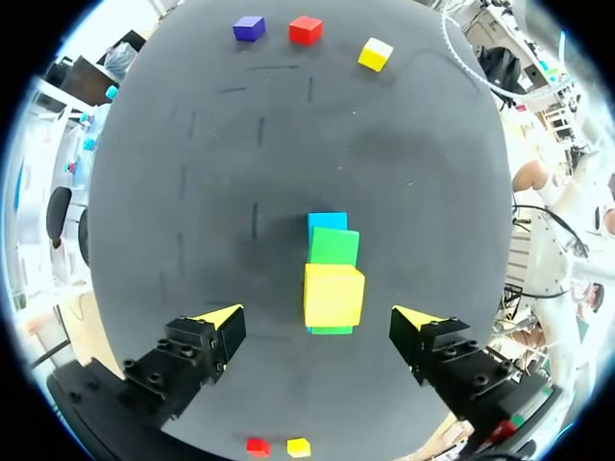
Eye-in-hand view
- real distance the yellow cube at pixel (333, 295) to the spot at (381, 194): 12.9 cm
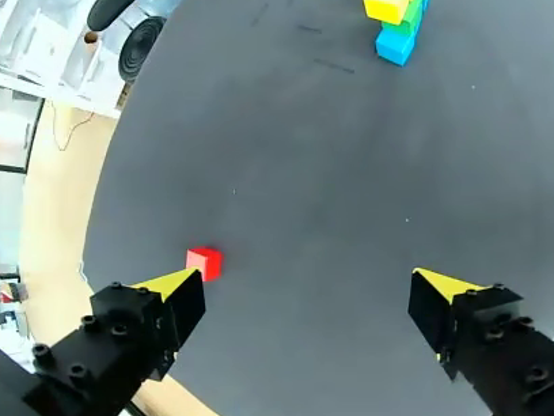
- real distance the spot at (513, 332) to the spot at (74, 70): 175.5 cm
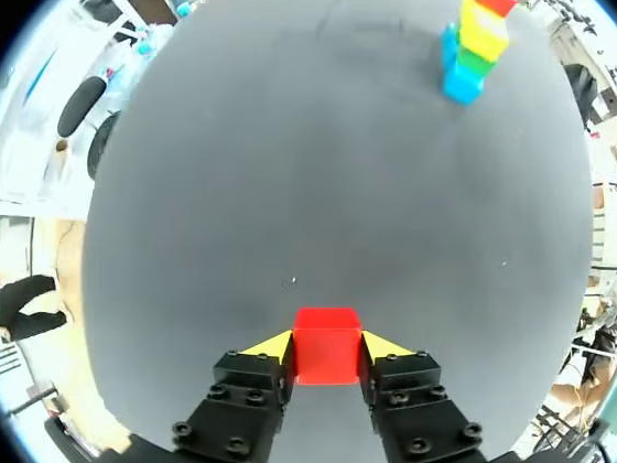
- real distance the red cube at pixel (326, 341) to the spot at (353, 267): 7.7 cm
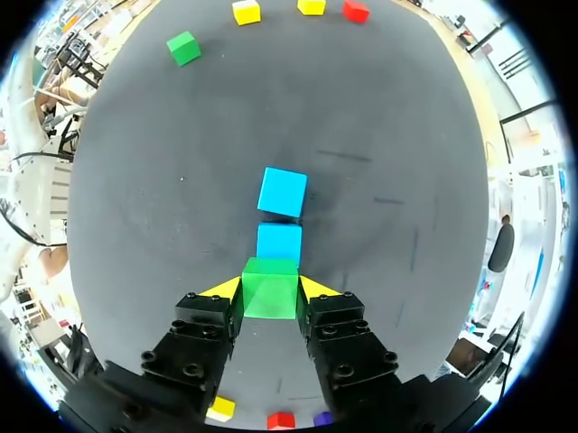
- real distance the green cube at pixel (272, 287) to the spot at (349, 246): 9.4 cm
